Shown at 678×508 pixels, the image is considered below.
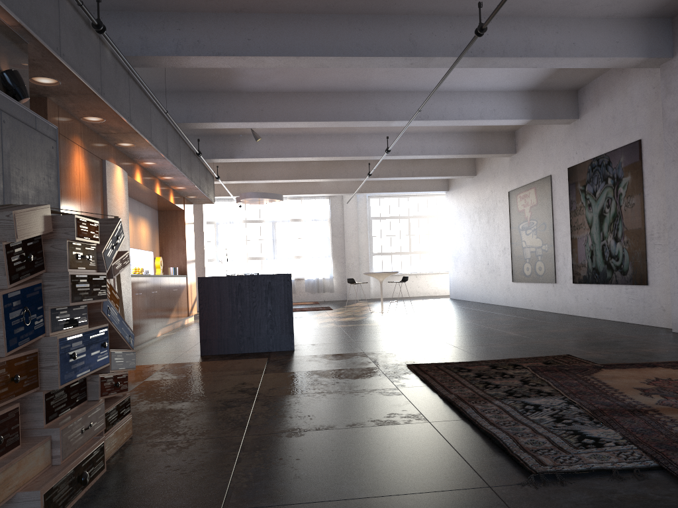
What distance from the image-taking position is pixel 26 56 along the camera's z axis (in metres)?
4.28

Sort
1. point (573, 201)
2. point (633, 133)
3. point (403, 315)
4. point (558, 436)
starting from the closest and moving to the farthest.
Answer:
1. point (558, 436)
2. point (633, 133)
3. point (573, 201)
4. point (403, 315)

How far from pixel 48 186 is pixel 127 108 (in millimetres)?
2538

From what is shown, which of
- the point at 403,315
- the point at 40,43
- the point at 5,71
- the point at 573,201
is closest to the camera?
the point at 5,71

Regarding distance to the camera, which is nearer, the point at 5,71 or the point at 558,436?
the point at 558,436

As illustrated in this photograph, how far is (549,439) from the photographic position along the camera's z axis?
3.02 meters

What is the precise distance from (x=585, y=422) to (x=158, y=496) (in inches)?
89.5

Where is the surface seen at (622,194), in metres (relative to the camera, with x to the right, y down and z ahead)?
(3.96, -1.12, 9.00)

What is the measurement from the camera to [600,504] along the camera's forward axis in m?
2.23

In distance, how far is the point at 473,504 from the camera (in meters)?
2.28

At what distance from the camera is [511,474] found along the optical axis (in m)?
2.59

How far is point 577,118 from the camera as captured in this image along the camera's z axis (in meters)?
10.2

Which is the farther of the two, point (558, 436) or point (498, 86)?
point (498, 86)

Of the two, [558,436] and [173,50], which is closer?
[558,436]

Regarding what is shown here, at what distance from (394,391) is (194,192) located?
338 inches

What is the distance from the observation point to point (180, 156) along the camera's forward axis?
378 inches

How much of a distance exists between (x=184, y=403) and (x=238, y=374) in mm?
1277

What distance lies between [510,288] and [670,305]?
591 cm

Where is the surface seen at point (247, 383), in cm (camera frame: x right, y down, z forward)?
(-101, 102, 510)

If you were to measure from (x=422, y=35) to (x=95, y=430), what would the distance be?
5786 mm

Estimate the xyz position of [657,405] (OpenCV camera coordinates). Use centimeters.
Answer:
(180, 85, 360)

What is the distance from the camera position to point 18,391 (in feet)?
7.49

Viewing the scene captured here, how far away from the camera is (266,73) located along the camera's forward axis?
28.7 feet
